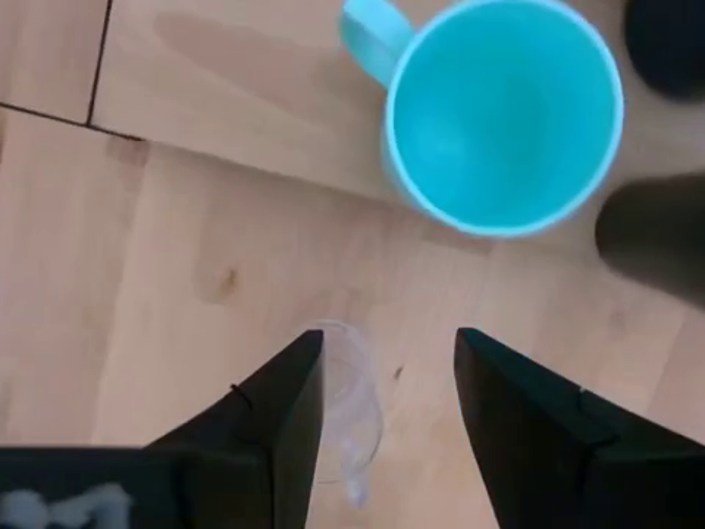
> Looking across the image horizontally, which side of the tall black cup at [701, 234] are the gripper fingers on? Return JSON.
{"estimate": "left"}
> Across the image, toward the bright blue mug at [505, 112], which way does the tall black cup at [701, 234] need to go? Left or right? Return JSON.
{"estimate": "left"}
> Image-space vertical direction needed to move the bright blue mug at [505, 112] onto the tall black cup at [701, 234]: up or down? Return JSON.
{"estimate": "down"}
